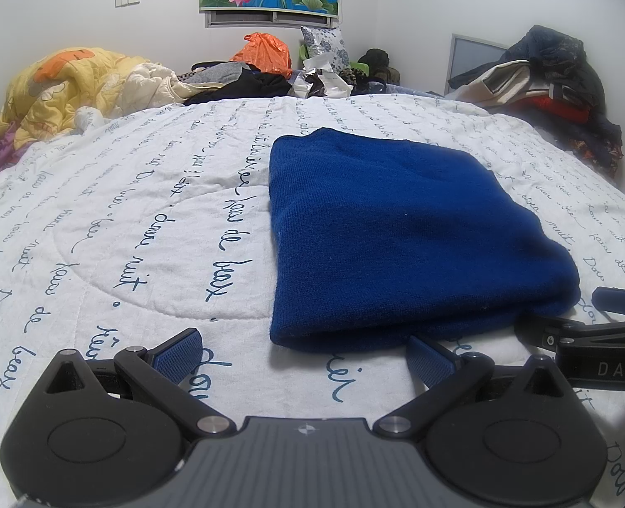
**Question:** Which one is more in the foreground, the point at (274,54) or the point at (175,201)?
**Answer:** point at (175,201)

**Question:** The point at (183,448) — depth (mm)?
**Answer:** 52

**Question:** Distance, the point at (344,309) to the point at (183,448) (mm)?
**Answer:** 98

